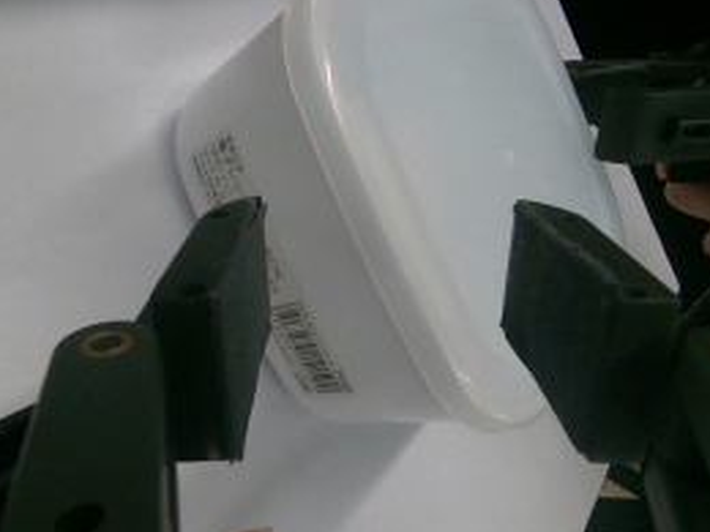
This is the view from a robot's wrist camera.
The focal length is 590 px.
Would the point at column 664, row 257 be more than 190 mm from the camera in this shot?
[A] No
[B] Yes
[B]
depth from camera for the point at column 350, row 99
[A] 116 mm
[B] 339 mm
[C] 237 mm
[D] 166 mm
[A]
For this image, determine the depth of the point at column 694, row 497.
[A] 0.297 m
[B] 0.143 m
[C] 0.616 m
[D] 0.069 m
[D]
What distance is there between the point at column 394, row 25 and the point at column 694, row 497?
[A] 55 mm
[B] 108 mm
[B]
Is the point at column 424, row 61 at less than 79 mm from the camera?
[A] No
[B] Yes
[A]
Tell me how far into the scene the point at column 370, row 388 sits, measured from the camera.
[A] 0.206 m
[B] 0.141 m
[B]
